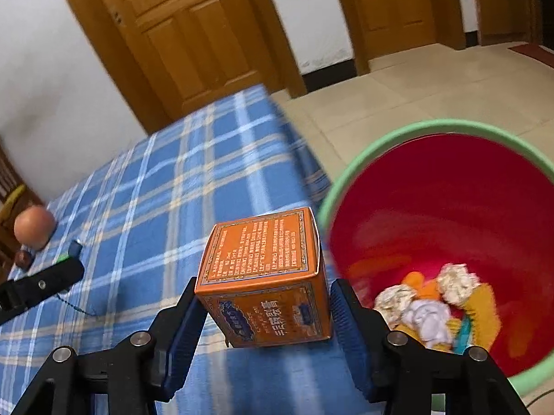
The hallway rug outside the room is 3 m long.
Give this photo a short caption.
Gripper holding a box by a bin

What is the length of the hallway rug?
The hallway rug is 3 m long.

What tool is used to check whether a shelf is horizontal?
A spirit level

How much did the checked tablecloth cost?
Can't tell from the photo.

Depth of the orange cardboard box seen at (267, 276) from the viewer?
9.7 centimeters

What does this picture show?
A black gripper holds a small orange box with printed text over a blue checked cloth, next to a red-lined bin with crumpled scraps inside, with wooden doors in the background.

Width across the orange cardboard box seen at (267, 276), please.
4.7 centimeters

